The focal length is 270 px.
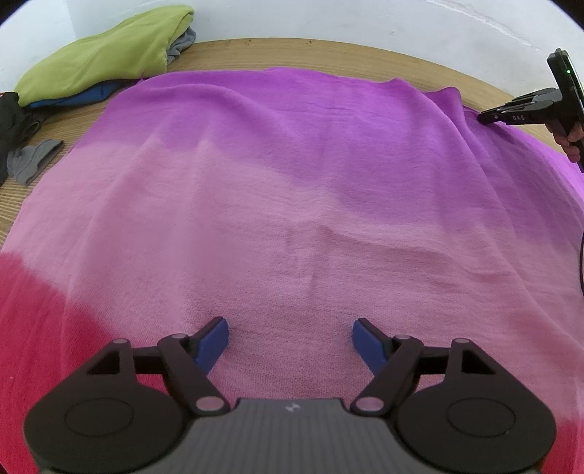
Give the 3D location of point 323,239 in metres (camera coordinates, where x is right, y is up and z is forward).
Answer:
(0.022, 0.005, 0.190)

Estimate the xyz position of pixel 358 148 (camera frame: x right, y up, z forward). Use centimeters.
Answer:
(6.4, 9.6, 24.8)

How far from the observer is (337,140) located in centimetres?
25.5

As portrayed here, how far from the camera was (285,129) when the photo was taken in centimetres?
26.0

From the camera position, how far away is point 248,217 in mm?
203

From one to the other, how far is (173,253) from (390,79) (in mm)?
414

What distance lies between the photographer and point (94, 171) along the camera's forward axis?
24.6 cm

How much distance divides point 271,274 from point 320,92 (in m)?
0.260

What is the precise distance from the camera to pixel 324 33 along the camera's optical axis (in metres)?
0.452

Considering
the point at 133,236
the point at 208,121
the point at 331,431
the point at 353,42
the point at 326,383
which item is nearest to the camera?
the point at 331,431

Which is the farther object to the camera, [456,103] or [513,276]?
[456,103]

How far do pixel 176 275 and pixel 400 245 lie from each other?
161mm

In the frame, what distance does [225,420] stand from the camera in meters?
0.048

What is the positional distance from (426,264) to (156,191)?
232mm

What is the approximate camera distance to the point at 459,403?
49 mm

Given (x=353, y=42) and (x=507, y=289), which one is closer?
(x=507, y=289)

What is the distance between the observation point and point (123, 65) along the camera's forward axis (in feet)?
1.209

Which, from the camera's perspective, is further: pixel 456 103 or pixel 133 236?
pixel 456 103

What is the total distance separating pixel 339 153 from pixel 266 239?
115 millimetres

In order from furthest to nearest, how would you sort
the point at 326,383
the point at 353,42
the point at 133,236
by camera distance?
1. the point at 353,42
2. the point at 133,236
3. the point at 326,383

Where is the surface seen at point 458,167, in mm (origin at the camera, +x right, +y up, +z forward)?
(173, 83, 236)

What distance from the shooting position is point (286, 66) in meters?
0.388

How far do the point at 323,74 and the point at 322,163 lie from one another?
20.7 cm
